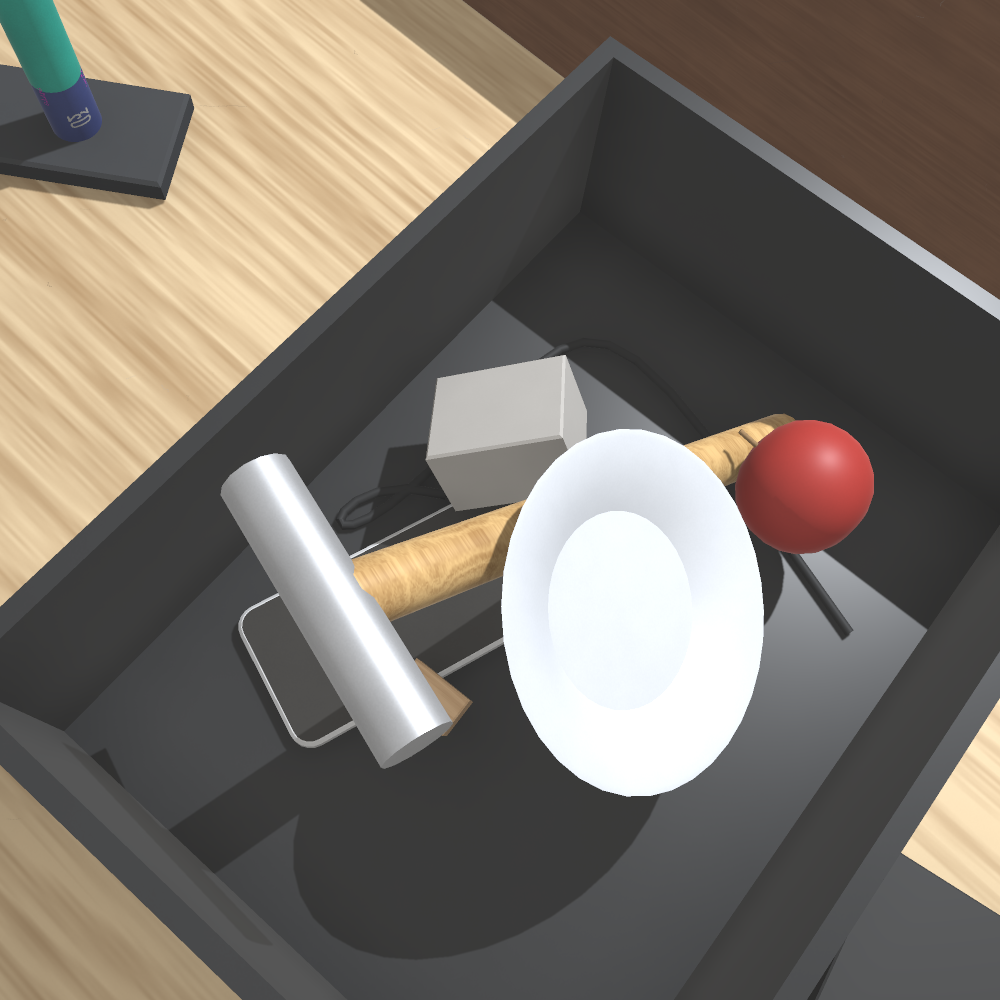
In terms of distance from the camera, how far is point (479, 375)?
0.495 metres

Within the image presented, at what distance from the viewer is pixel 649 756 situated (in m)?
0.408

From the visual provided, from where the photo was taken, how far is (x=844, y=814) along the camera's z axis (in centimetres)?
42.2

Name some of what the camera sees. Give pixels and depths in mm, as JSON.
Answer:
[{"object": "hammer", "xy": [390, 586], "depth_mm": 353}, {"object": "block", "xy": [502, 430], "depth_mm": 469}]

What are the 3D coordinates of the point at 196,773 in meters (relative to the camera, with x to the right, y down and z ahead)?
(-0.137, 0.124, 0.472)

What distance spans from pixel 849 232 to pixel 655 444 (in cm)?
14.2

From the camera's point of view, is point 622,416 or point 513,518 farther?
point 622,416

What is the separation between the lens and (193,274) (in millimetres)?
567

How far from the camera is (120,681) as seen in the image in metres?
0.484

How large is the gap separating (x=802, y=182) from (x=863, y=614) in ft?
0.691

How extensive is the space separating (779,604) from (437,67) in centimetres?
37.5

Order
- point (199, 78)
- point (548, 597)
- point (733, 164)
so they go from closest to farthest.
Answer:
point (548, 597) → point (733, 164) → point (199, 78)

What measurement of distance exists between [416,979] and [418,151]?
43.7 centimetres

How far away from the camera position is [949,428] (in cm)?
51.9

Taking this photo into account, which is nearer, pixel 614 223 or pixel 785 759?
pixel 785 759

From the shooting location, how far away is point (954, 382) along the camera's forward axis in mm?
493

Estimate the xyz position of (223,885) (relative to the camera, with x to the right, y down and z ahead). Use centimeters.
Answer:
(-11.9, 16.6, 44.8)

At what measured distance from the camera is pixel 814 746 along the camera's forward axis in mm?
494
